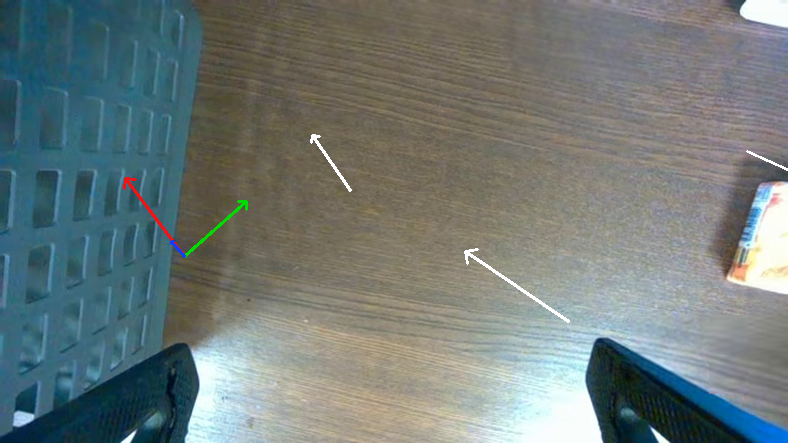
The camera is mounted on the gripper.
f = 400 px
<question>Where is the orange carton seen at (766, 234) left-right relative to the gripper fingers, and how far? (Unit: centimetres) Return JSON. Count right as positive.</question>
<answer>{"right_cm": 25.9}</answer>
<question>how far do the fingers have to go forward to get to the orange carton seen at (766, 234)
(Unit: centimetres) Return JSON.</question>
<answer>{"estimate_cm": 17.4}</answer>
